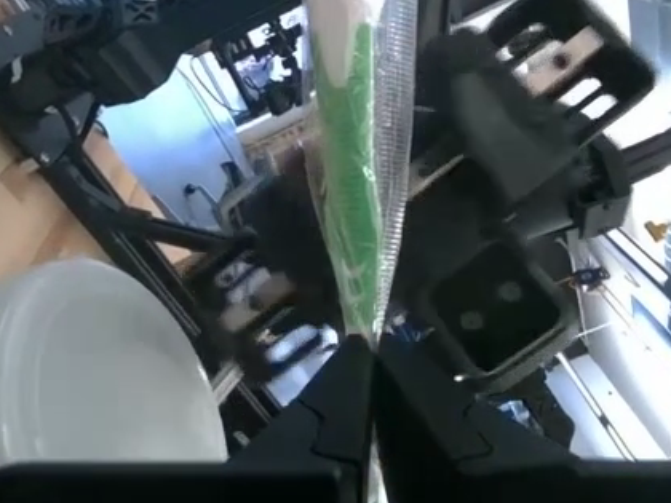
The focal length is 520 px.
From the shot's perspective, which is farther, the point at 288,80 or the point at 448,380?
the point at 288,80

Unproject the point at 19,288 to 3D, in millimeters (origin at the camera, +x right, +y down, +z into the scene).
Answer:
(-81, 9, 130)

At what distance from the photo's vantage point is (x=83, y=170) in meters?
0.576

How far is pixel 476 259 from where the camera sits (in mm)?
209

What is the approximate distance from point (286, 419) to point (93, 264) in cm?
12.0

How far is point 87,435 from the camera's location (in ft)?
0.423

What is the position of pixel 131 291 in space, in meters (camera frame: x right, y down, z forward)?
(-0.071, 0.014, 0.179)

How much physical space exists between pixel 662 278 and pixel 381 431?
10.928 ft

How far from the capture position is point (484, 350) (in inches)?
7.93

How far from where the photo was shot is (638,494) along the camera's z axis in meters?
0.035

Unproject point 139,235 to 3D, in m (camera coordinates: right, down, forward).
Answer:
(-0.221, -0.018, 0.580)

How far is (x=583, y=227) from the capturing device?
0.881ft

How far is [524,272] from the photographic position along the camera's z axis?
204 mm

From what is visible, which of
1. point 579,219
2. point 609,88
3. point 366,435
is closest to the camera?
point 366,435

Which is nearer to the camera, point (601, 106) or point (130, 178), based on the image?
point (601, 106)

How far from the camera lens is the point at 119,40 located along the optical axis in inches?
17.72

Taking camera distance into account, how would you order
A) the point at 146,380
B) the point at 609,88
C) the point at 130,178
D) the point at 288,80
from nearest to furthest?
the point at 146,380
the point at 609,88
the point at 130,178
the point at 288,80

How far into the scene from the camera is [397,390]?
0.080 m

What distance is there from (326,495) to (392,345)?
6.4 cm

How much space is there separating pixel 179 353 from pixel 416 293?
0.096 metres

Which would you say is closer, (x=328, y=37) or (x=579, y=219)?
(x=328, y=37)

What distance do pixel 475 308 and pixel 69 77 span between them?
17.49 inches

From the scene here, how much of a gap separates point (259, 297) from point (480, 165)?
9.6cm
